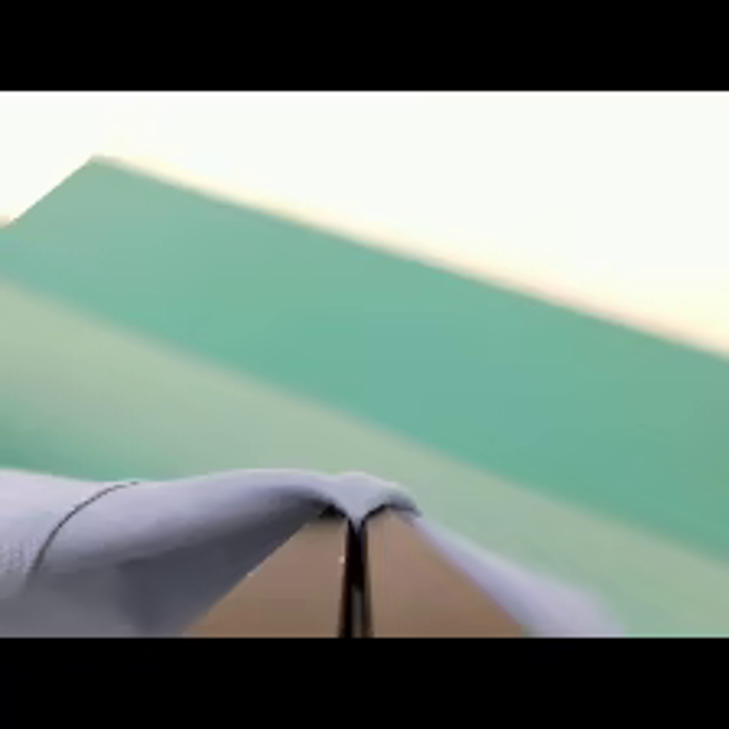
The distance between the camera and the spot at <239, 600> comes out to 11.5 cm.
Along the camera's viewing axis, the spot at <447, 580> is 12.2 cm out.
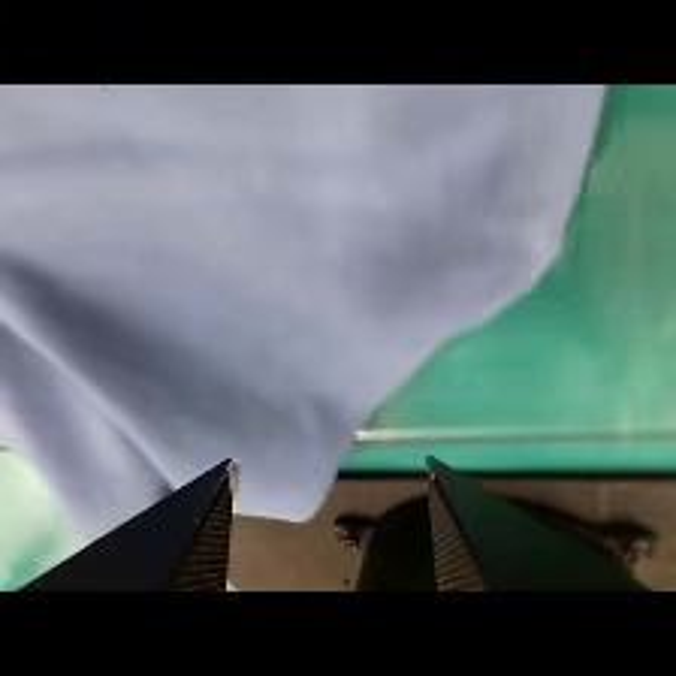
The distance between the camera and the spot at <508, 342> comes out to 20.4 cm.
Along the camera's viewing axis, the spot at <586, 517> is 24.7 cm out.
